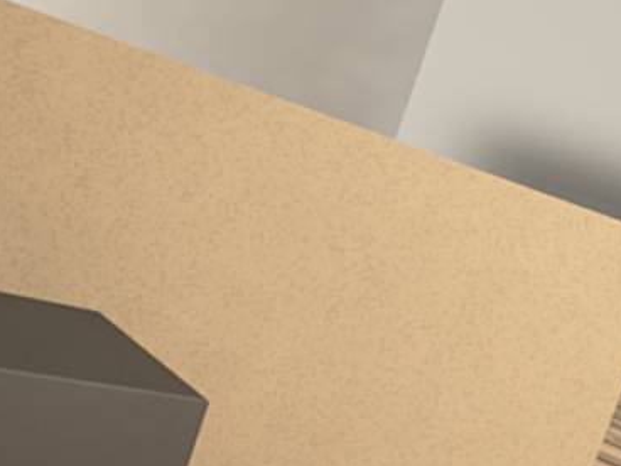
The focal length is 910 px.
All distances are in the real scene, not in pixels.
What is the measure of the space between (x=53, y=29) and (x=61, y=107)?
31 millimetres

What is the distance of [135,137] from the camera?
0.383m

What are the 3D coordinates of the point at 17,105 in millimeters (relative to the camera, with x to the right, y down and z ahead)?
(-120, -52, 373)

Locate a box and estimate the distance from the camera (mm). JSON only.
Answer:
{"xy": [10, 429], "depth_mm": 260}

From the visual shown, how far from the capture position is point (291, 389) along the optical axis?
408 millimetres

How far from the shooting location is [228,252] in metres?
0.396

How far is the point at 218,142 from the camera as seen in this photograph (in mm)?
390

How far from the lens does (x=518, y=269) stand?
0.422 metres

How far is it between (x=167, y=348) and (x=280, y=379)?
0.053 m

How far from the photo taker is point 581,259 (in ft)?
1.401

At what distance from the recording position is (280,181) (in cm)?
39.7

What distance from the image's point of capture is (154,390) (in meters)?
0.285

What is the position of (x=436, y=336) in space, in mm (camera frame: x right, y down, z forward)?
(58, 48, 418)
